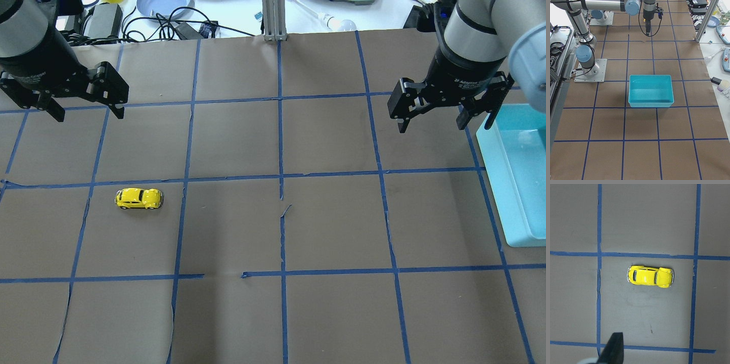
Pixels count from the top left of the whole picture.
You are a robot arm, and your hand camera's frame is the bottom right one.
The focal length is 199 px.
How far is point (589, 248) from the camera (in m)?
0.50
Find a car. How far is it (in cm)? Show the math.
Pixel: (651, 276)
Endpoints: (627, 274), (673, 278)
Size in the image = √((673 − 627)² + (278 − 274)²) = 46 px
Real size ≈ 11.2 cm
Distance = focal length × real size ÷ size in the image = 199 × 11.2 ÷ 46 = 48.5 cm
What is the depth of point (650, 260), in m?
0.50
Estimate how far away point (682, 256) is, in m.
0.49
